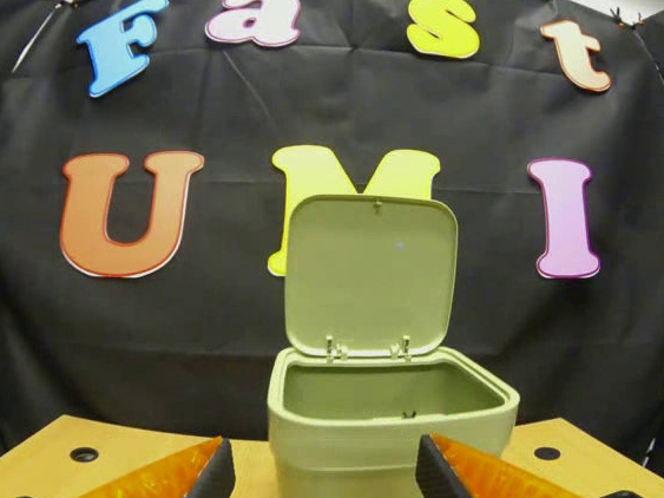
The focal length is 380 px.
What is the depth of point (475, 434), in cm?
22.4
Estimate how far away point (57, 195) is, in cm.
59.8
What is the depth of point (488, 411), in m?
0.229
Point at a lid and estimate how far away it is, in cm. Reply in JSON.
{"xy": [368, 286], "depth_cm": 39.7}
